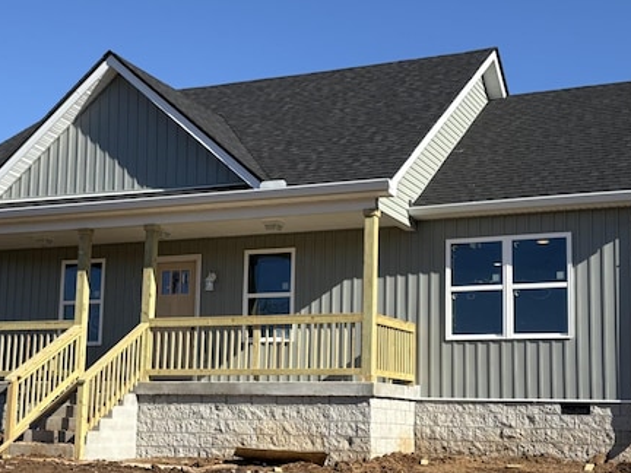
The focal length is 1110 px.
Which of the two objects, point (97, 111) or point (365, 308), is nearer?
point (365, 308)

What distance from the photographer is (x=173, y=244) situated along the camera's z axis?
58.4 ft

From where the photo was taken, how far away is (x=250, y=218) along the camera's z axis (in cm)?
1555

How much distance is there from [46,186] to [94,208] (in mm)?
1711

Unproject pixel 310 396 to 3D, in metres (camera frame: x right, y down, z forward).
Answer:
(-0.07, 2.08, 14.37)

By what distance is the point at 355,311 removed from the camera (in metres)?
16.3

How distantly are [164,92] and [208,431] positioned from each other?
17.3 feet

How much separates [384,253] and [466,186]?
5.00ft

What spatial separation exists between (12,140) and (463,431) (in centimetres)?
1128

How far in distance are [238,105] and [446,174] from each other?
459cm

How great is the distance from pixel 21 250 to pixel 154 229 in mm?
3994

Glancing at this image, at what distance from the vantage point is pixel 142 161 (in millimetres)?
16872

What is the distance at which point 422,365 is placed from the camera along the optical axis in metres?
15.8

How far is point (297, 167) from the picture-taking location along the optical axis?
51.6ft

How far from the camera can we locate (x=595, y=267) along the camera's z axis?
49.1 ft

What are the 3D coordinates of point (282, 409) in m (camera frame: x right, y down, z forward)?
(-0.43, 2.28, 14.56)

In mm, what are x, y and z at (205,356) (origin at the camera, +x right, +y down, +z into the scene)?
(-1682, 1839, 16821)

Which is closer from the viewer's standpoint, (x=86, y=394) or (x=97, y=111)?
(x=86, y=394)

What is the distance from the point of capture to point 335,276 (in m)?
16.6

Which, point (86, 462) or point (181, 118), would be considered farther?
point (181, 118)

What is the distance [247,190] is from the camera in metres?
15.3
